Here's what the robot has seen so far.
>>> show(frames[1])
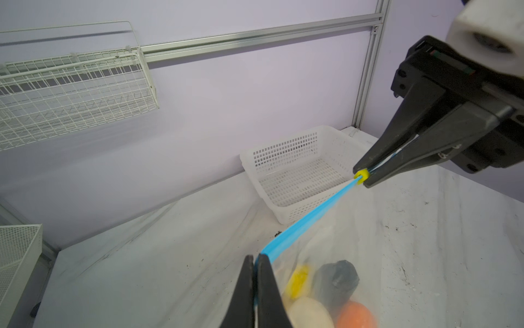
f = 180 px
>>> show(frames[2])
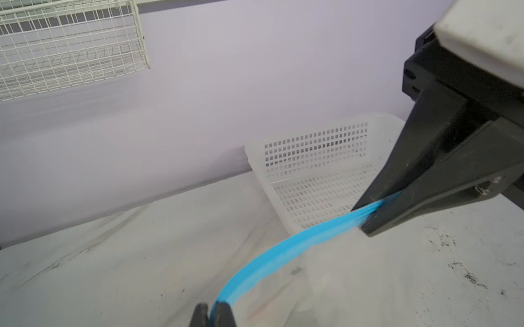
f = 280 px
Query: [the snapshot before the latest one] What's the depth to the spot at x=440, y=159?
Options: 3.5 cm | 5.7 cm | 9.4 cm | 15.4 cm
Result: 15.4 cm
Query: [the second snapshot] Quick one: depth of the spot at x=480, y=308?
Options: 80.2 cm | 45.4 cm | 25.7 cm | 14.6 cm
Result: 45.4 cm
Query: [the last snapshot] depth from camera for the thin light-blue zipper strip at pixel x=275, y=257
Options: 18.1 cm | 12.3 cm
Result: 12.3 cm
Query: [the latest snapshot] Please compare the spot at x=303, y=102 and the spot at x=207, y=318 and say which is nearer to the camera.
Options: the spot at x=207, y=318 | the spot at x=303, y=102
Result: the spot at x=207, y=318
